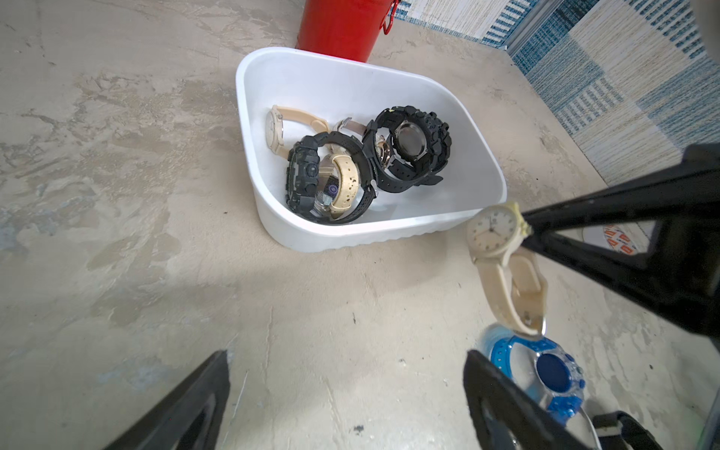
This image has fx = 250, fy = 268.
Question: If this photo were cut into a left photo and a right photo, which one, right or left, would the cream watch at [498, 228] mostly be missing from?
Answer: left

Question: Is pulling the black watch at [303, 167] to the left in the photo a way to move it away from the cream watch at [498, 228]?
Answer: yes

